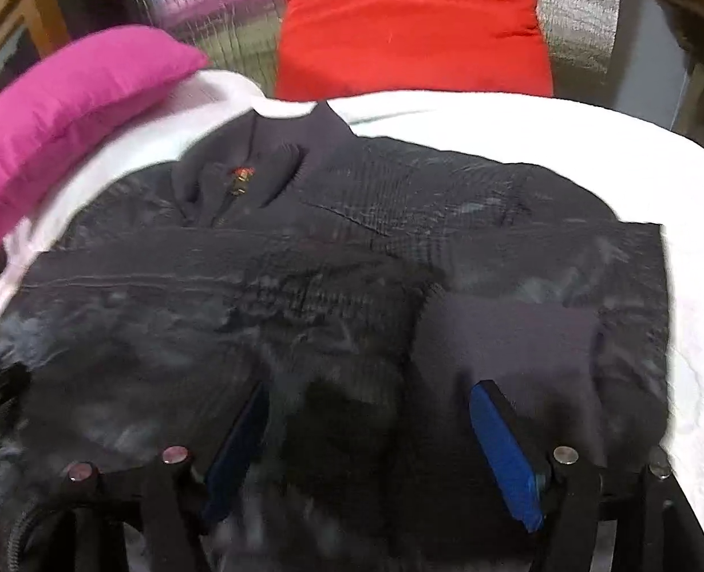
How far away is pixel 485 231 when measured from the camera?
16.3 centimetres

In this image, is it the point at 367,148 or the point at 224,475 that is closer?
the point at 224,475

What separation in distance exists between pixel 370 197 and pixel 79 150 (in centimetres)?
31.5

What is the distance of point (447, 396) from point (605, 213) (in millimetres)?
132

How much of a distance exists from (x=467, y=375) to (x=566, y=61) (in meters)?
0.640

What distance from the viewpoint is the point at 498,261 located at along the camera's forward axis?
5.90 inches

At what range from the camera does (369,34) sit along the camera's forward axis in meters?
0.364

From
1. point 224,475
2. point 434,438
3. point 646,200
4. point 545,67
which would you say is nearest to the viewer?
point 224,475

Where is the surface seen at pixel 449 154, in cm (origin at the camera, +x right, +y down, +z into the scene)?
(6.5, -8.9, 22.0)

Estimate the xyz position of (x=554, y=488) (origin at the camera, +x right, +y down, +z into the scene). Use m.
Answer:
(0.046, 0.046, 0.061)

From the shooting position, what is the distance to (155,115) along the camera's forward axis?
0.304 metres

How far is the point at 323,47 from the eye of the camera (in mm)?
385

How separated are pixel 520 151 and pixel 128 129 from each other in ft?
1.252

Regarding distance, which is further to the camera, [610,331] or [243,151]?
[243,151]

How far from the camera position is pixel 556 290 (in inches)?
5.27

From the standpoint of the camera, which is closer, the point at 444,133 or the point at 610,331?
the point at 610,331

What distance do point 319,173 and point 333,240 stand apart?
0.067m

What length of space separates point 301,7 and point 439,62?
9.08 inches

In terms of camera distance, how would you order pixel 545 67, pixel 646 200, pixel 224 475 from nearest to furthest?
pixel 224 475 < pixel 646 200 < pixel 545 67

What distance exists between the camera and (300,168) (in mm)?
239

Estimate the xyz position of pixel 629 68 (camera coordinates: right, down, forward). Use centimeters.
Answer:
(52.4, -42.0, 41.6)

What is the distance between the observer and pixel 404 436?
0.381 feet

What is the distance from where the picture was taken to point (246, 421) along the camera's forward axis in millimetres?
89
